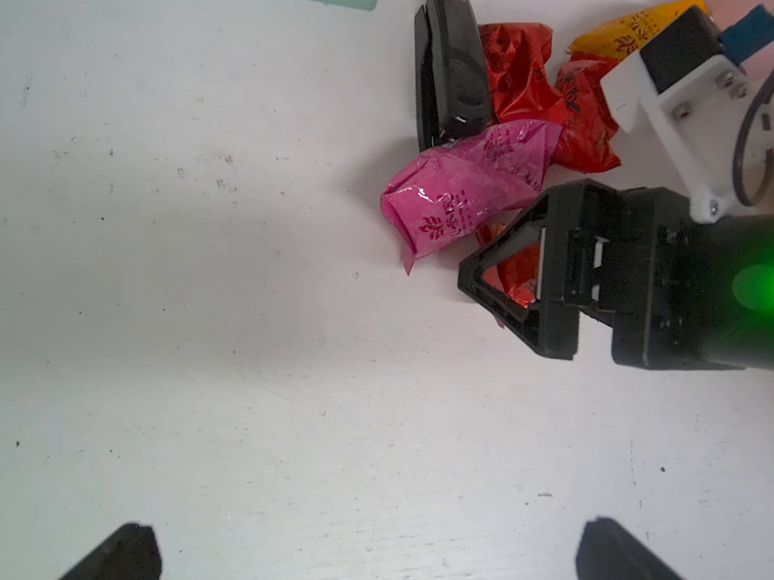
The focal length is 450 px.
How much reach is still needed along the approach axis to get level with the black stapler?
~22.3 centimeters
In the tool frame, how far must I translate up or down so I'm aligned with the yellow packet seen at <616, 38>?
9.4 centimeters up
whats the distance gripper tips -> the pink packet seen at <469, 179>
~19.6 centimeters
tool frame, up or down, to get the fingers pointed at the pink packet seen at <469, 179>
up
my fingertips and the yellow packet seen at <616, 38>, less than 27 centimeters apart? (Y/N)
N
